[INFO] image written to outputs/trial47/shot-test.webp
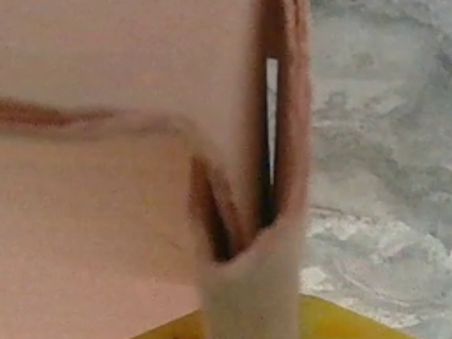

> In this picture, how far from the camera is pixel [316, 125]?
0.103 m or so.
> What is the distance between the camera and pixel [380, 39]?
0.095 m, roughly.
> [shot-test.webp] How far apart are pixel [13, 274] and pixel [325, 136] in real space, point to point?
About 0.052 m apart.
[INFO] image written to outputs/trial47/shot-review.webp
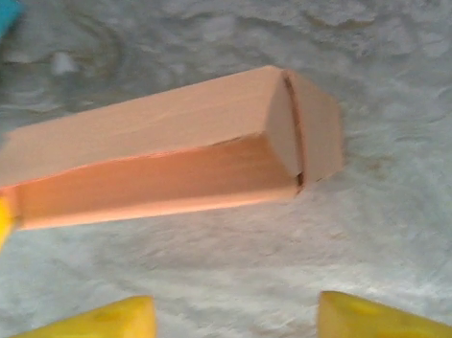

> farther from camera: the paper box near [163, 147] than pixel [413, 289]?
No
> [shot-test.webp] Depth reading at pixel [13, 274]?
Depth: 0.109 m.
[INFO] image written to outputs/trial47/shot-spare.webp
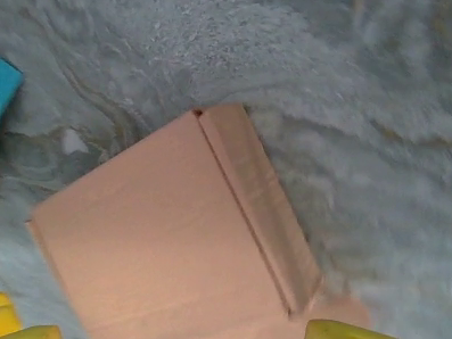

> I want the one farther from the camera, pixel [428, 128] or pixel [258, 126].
I'd go with pixel [258, 126].
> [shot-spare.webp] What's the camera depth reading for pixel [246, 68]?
I'd estimate 0.229 m.
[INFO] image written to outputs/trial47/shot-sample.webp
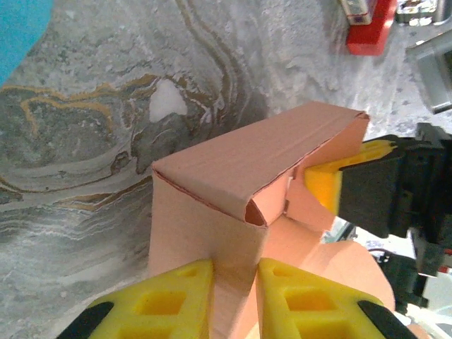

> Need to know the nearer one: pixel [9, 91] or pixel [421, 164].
Pixel [9, 91], I think.
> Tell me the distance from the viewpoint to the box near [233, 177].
Roughly 0.086 m.
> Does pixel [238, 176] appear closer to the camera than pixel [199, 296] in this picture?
No
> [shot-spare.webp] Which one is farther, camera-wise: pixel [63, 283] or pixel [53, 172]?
I think pixel [53, 172].
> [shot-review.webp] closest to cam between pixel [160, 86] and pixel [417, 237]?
Pixel [417, 237].
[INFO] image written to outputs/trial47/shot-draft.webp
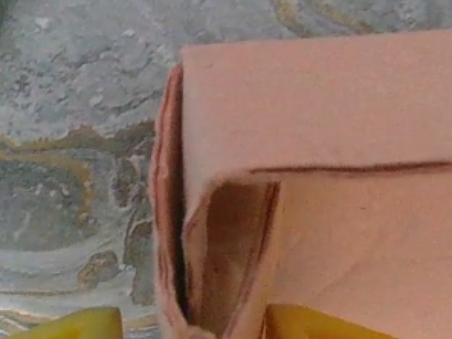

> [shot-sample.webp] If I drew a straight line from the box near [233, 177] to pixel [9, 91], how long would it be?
~0.070 m
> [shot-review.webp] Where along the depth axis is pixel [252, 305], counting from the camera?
The camera is 0.256 m from pixel [252, 305].
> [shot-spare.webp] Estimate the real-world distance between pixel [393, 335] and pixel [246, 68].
0.155 m or so.
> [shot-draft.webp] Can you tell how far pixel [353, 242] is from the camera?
0.131 m from the camera.
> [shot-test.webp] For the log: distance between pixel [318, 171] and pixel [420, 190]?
Around 0.016 m.
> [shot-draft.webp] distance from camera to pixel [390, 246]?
0.134 m or so.
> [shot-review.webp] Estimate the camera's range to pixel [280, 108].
0.118 m, roughly.
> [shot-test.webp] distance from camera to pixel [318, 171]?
It's roughly 0.107 m from the lens.
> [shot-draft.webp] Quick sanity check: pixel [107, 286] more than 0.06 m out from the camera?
Yes
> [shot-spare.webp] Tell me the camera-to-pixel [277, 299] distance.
Its depth is about 0.199 m.
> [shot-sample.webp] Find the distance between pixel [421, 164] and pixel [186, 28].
I get 0.153 m.
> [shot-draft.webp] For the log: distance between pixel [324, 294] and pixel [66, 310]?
Approximately 0.057 m.
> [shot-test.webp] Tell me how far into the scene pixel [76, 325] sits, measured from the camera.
The camera is 0.118 m from pixel [76, 325].
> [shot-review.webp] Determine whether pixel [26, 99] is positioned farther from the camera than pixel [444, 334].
Yes
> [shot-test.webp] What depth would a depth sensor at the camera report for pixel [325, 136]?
Around 0.104 m.
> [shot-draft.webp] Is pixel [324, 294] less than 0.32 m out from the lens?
Yes
